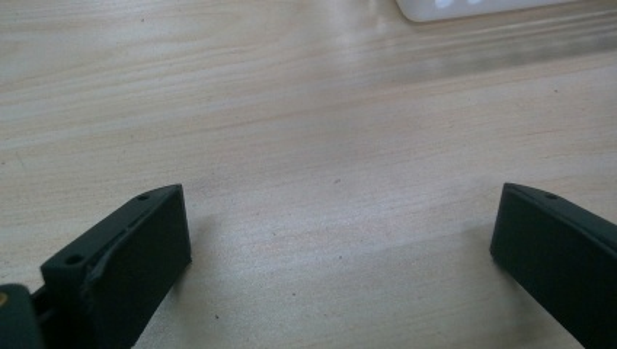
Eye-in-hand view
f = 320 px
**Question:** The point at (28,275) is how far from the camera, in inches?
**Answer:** around 4.6 inches

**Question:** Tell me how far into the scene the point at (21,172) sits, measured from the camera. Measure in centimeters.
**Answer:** around 13.0 centimeters

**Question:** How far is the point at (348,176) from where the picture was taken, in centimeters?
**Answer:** around 13.4 centimeters

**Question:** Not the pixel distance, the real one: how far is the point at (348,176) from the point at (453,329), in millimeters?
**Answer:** around 68 millimeters

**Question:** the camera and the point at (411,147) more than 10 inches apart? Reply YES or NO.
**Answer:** NO

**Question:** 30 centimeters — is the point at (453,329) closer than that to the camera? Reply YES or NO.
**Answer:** YES

